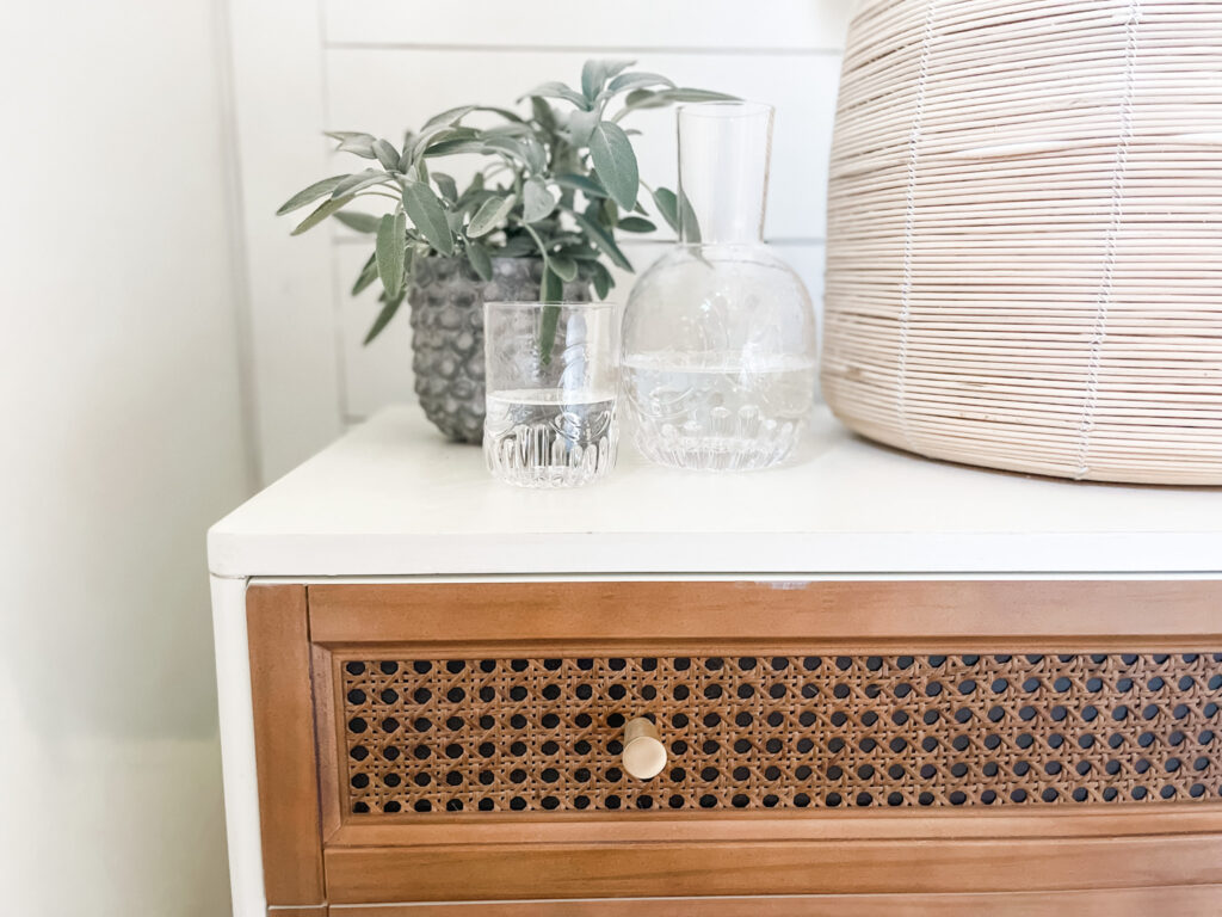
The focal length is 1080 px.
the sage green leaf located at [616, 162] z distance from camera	0.532 metres
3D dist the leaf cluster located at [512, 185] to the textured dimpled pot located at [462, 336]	0.088 metres
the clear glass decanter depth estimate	0.585 metres
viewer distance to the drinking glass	0.536 metres
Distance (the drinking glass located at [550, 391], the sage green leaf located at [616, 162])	0.116 metres
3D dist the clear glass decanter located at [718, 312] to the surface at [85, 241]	0.334 metres
